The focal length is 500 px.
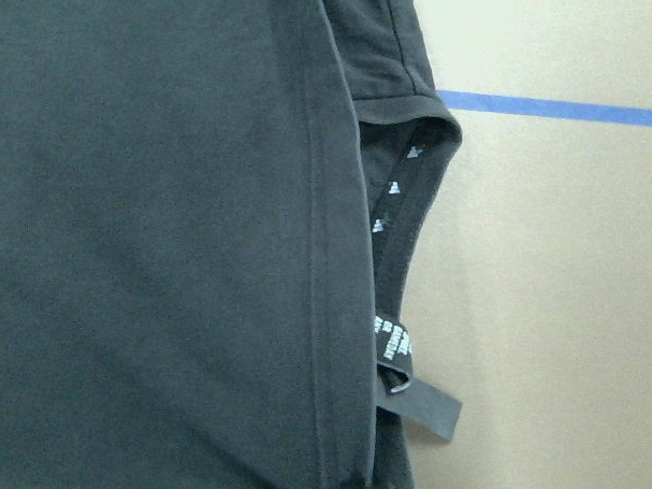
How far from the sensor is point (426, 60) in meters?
0.246

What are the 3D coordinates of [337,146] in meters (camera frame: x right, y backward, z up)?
(0.005, -0.210, 0.041)

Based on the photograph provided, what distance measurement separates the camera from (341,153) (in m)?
0.209

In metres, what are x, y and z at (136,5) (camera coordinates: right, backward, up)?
(-0.095, -0.249, 0.120)

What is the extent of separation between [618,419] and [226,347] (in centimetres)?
16.6

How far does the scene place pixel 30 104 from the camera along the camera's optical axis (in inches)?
9.05

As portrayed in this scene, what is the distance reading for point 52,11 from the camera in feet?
0.804

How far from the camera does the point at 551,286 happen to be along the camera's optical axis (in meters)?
0.225

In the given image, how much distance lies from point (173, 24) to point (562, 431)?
259 mm

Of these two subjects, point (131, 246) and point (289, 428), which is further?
point (131, 246)

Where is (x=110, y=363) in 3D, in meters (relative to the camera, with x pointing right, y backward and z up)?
(-0.082, -0.189, -0.045)

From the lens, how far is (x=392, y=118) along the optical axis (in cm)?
23.0

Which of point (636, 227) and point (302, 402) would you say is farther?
point (636, 227)

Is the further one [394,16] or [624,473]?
[394,16]

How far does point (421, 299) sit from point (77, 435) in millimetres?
145

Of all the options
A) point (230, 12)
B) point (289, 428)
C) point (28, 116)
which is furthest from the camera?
point (230, 12)

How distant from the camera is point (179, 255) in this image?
0.205 m

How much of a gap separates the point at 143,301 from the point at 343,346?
82 mm

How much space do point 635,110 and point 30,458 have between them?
317 millimetres

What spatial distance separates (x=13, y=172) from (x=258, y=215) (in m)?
0.113

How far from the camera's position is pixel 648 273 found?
0.759ft

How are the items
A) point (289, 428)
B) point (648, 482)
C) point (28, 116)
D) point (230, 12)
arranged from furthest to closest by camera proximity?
point (230, 12), point (28, 116), point (648, 482), point (289, 428)

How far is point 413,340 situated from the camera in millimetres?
212
